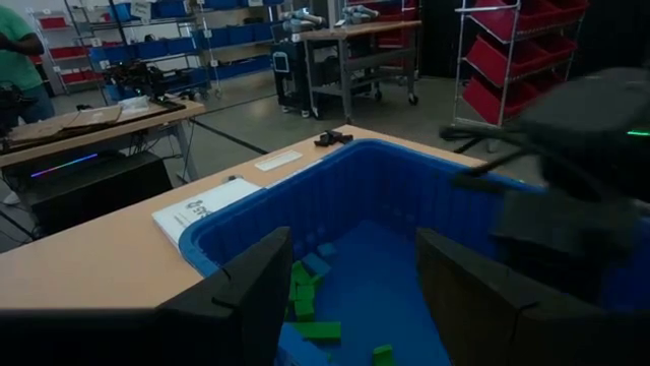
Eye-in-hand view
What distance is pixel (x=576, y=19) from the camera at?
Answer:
295 cm
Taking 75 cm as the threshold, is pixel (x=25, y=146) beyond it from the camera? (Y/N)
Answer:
Y
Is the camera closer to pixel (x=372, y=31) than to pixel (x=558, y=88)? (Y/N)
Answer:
N
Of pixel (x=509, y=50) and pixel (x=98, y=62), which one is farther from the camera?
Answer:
pixel (x=98, y=62)
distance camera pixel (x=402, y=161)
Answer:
65 cm
